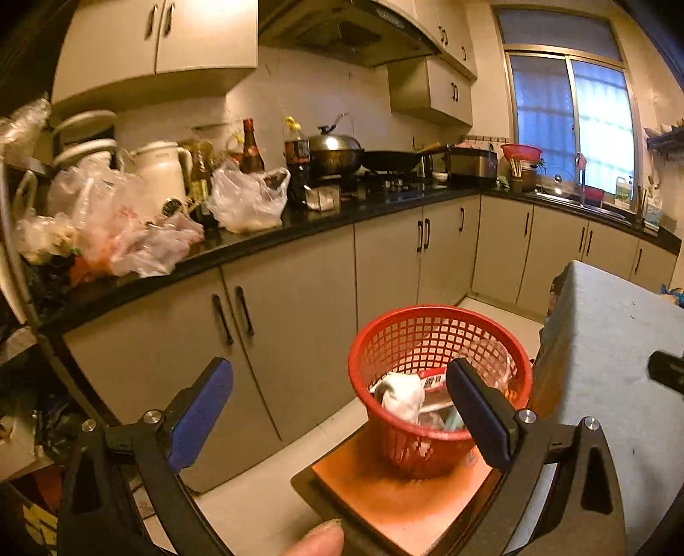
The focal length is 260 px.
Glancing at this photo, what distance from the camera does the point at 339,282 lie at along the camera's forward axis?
768 mm

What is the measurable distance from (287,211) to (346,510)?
717mm

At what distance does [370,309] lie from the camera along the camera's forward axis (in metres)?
0.915

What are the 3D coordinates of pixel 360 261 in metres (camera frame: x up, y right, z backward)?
(0.071, 0.062, -0.805)

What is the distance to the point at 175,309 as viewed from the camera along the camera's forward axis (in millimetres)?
458

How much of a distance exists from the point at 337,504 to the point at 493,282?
1.666 m

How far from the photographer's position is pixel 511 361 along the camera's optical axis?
0.841ft

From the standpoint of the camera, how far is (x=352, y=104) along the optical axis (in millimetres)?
1210

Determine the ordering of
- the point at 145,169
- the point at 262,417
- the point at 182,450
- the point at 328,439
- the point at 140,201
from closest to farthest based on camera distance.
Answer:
the point at 182,450 → the point at 140,201 → the point at 145,169 → the point at 262,417 → the point at 328,439

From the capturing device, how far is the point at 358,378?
246mm

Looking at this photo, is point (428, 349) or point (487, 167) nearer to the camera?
point (428, 349)

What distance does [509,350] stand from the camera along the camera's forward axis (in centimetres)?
26.7

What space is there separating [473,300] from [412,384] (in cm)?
167.0

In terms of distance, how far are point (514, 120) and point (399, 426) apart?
2.328 meters

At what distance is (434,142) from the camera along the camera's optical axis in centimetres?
184.1

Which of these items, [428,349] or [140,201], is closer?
[428,349]

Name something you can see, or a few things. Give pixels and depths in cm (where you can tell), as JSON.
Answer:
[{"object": "orange stool", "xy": [406, 500], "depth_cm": 25.2}, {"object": "black counter", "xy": [265, 243], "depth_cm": 55.6}, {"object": "red mesh basket", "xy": [358, 372]}, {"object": "cabinets", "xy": [299, 325], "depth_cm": 70.7}, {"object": "red-and-white packet", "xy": [431, 378], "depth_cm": 31.9}, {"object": "wok", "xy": [335, 156], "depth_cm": 87.6}]

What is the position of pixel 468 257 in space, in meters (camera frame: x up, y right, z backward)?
(0.172, 0.805, -1.502)
